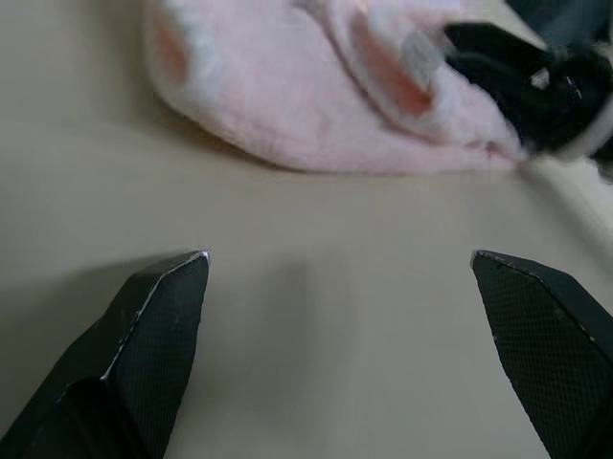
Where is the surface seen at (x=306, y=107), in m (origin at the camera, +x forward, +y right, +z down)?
(0.144, 0.000, -0.047)

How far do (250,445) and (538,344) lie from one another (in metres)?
0.063

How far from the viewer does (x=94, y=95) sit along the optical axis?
0.107 metres

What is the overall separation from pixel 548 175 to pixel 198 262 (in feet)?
0.971

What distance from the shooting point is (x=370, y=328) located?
0.117 metres

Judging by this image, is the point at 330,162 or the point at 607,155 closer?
the point at 330,162

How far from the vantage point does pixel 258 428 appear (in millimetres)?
84

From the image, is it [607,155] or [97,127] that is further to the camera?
[607,155]

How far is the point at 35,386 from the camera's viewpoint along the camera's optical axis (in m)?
0.067

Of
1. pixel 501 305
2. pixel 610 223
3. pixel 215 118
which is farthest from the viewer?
pixel 610 223

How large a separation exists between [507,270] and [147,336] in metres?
0.076

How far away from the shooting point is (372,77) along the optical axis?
17.0cm

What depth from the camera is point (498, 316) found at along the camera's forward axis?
0.087m

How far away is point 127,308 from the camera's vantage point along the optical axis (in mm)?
67

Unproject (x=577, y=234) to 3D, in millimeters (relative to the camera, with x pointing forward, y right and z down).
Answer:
(255, 185, 2)

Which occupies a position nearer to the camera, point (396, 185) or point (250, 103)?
point (250, 103)

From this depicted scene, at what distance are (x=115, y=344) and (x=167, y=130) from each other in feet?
0.235

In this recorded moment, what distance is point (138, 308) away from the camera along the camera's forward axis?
6.7cm

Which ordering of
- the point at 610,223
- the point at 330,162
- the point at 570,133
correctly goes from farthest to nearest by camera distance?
1. the point at 610,223
2. the point at 570,133
3. the point at 330,162

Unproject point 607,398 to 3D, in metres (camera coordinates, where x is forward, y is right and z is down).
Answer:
(0.057, 0.046, 0.026)

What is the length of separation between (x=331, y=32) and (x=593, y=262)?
0.725ft

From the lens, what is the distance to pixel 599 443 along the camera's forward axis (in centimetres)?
5.8

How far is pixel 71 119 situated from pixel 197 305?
0.204ft
